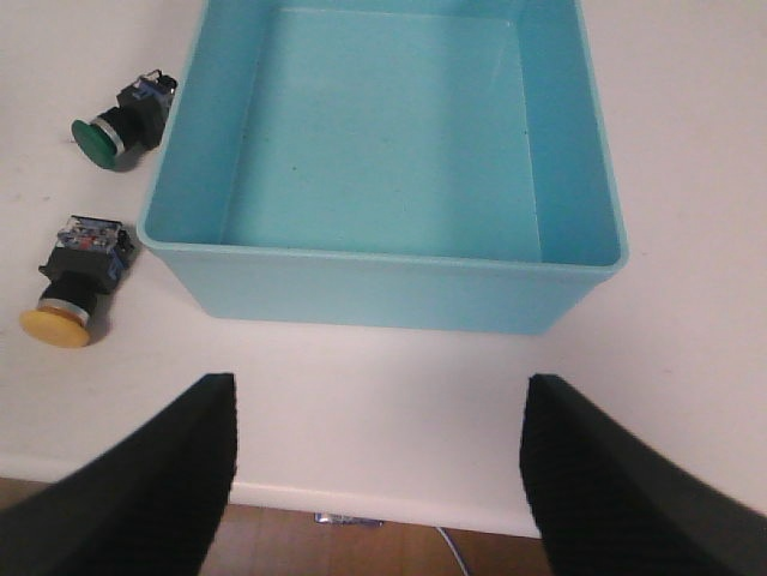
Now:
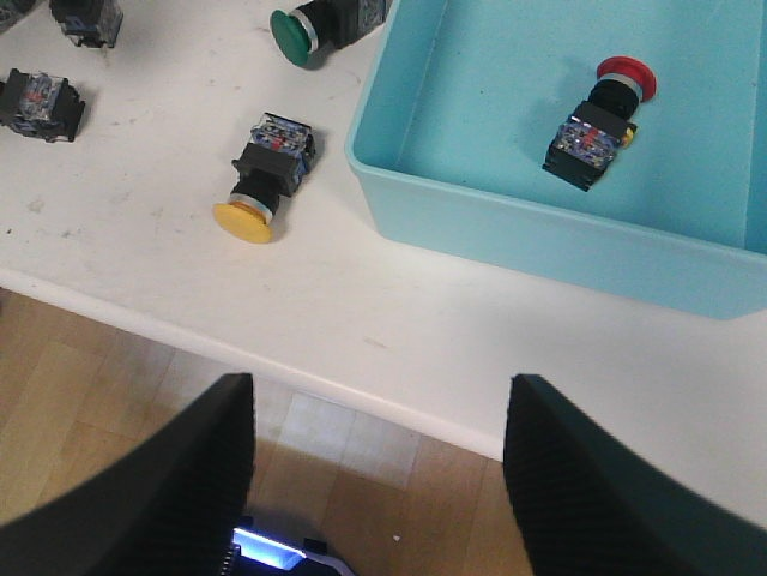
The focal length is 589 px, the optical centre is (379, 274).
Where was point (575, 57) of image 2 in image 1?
[374, 130]
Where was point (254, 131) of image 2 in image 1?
[61, 235]
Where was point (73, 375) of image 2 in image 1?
out of view
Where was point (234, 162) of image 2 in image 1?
[41, 269]
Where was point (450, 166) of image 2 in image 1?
[271, 239]
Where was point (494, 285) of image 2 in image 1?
[330, 343]
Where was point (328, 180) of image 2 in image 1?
[151, 272]
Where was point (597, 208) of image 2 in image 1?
[412, 255]
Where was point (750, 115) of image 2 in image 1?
[527, 157]
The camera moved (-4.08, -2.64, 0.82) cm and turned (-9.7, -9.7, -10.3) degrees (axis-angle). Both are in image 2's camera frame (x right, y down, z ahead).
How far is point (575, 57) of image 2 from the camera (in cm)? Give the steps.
In image 1: (374, 130)
Lens distortion: small
Corrected for the turn = (374, 130) rotated by (9.7, 9.7, 10.3) degrees = (514, 26)
Parallax in x = 514 - 575 = -61 px
Pixels from centre = 514 - 379 = 135 px
Depth = (focal length * move right - pixels from centre * move ahead) / parallax = (589 * (-4.08) - 135 * 0.82) / (-61) = (-2403.12 - 110.7) / (-61) = -2513.82 / (-61) = 41.2 cm
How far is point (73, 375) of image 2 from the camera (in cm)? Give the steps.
In image 1: out of view, so can't triangulate
Depth by eye ≈ 109.3 cm
